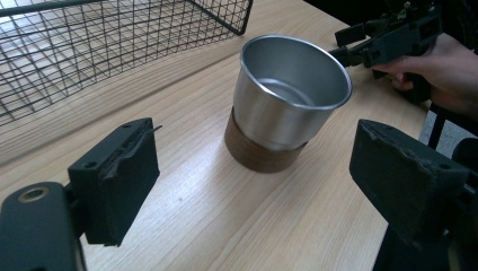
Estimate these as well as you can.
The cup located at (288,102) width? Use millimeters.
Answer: My estimate is 68 millimeters.
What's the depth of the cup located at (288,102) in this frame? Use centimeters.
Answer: The cup located at (288,102) sits about 14.4 centimeters away.
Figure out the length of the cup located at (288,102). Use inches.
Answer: That's around 4.3 inches.
